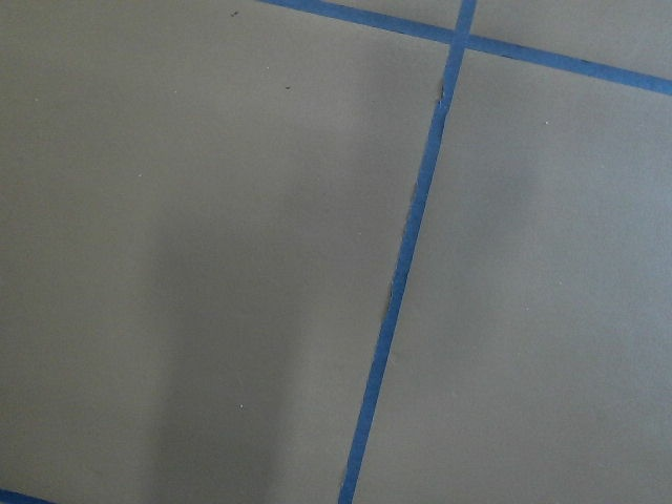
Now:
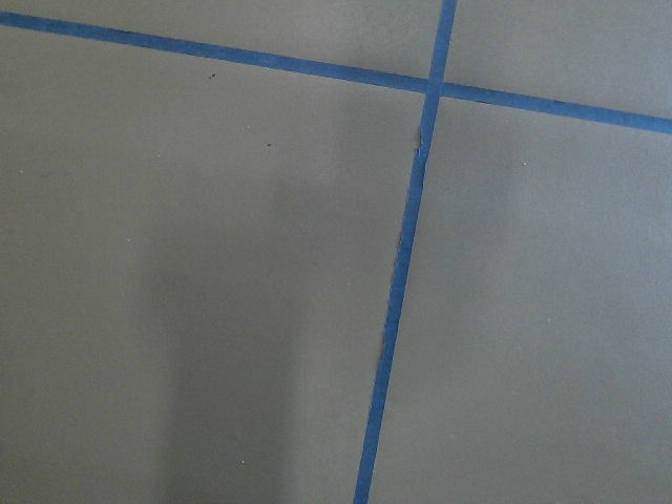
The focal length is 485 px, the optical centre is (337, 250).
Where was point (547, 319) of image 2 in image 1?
[559, 282]
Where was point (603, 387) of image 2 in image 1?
[611, 355]
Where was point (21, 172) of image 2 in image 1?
[35, 100]
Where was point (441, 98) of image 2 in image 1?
[466, 50]
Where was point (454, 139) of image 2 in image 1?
[476, 93]
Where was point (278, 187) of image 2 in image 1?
[294, 131]
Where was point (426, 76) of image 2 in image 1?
[452, 26]
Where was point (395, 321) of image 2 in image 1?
[404, 275]
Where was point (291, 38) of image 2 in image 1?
out of view
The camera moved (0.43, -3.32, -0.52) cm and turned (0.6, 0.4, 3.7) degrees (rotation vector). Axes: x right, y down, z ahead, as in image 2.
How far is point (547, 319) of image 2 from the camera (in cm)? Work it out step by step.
Match in image 1: (559, 282)
Lens distortion: small
Without the rotation = (559, 282) rotated by (-0.6, -0.4, -3.7) degrees = (557, 273)
Parallax in y = 273 - 319 = -46 px
Pixels from centre = 273 - 250 = 23 px
Depth = (focal length × move down - pixels from centre × move ahead) / parallax = (485 × (-3.32) - 23 × (-0.52)) / (-46) = (-1610.2 - (-11.96)) / (-46) = -1598.24 / (-46) = 34.7 cm
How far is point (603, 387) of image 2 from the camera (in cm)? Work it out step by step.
Match in image 1: (611, 355)
Lens distortion: small
Without the rotation = (611, 355) rotated by (-0.6, -0.4, -3.7) degrees = (613, 342)
Parallax in y = 342 - 387 = -45 px
Pixels from centre = 342 - 250 = 92 px
Depth = (focal length × move down - pixels from centre × move ahead) / parallax = (485 × (-3.32) - 92 × (-0.52)) / (-45) = (-1610.2 - (-47.84)) / (-45) = -1562.36 / (-45) = 34.7 cm
